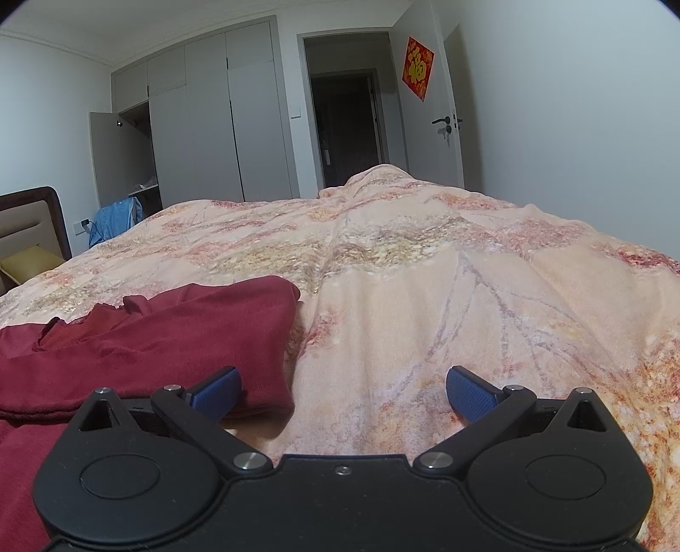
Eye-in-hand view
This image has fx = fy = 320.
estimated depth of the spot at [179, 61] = 2.11 metres
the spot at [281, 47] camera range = 2.17 metres
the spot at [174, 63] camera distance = 2.11 metres
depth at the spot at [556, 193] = 1.43 metres
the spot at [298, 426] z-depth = 0.13 metres
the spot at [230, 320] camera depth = 0.21 metres
